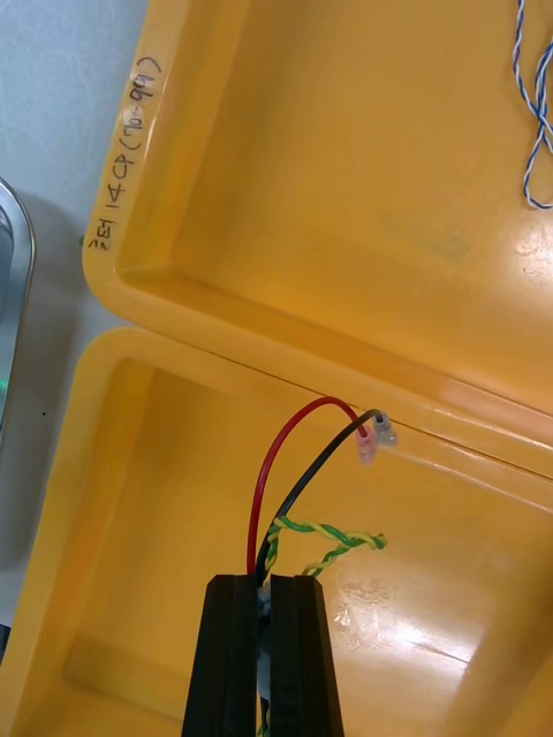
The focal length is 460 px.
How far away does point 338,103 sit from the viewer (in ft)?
0.761

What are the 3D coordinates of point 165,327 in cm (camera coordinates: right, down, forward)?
(-4.4, -1.8, 19.9)

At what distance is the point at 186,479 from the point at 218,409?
52 mm

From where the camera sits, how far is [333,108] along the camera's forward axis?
0.764 feet

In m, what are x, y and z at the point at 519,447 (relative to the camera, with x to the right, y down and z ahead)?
(0.112, 0.035, 0.200)

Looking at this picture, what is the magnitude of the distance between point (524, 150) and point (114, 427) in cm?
25.9

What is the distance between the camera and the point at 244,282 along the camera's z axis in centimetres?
25.7

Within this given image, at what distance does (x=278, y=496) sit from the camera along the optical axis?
286 mm

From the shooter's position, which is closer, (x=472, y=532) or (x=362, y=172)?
(x=362, y=172)

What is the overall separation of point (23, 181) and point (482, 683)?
0.435 m

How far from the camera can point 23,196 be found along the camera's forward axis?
259 mm

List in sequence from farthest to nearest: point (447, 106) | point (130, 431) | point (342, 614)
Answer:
point (342, 614), point (130, 431), point (447, 106)

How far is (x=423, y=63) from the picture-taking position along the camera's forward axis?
0.224 meters

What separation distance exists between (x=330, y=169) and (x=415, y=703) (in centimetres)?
35.6

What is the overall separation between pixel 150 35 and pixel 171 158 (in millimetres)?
49

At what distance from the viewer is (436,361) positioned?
10.18 inches

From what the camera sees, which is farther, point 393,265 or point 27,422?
point 27,422

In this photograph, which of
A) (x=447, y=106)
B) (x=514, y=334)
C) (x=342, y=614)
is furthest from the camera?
(x=342, y=614)

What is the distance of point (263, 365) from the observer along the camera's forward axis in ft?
0.657

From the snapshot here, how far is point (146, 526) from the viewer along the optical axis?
0.300 meters

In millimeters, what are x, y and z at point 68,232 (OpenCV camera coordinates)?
(-115, -79, 262)

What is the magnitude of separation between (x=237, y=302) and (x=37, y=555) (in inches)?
6.66
